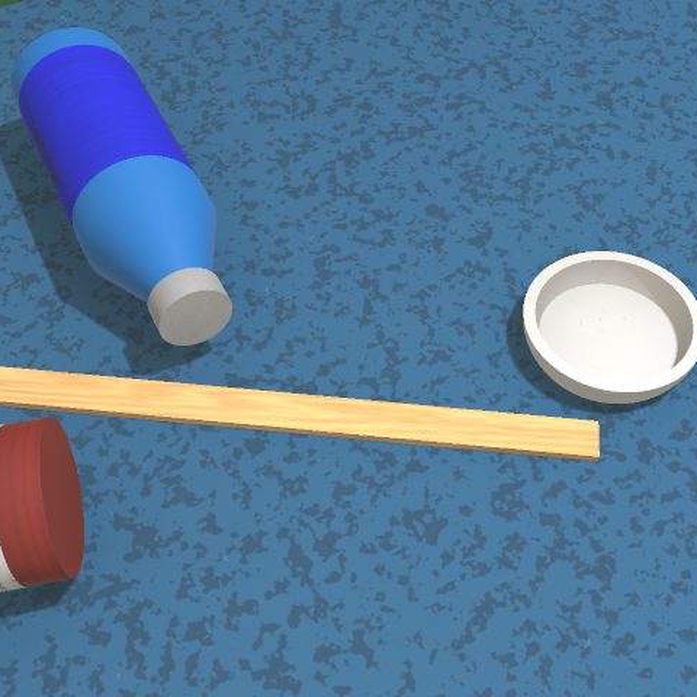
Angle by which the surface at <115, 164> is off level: 9 degrees
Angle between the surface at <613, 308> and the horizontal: 0 degrees
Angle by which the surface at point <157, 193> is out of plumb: 62 degrees
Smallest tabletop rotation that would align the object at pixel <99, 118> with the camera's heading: 24 degrees
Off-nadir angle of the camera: 37 degrees
